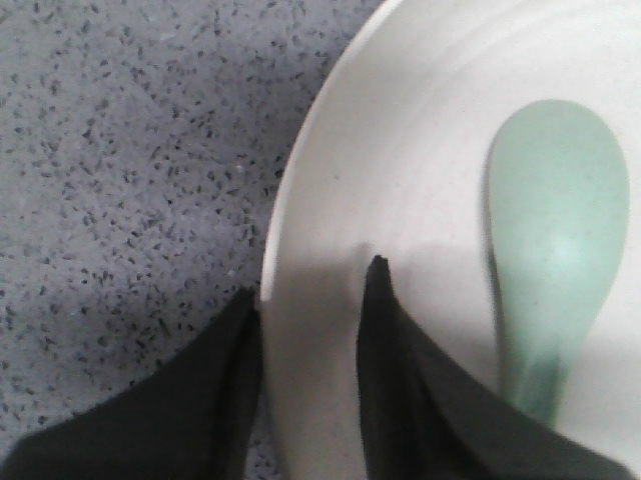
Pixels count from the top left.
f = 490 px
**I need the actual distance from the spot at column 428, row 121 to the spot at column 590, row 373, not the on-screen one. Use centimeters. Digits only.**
8.6

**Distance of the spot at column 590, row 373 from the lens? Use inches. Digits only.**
5.6

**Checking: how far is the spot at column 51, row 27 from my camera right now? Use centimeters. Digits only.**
14.7

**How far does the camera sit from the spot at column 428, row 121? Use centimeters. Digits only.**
14.3

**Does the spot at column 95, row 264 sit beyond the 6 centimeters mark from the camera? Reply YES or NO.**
YES

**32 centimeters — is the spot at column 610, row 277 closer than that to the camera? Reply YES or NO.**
YES

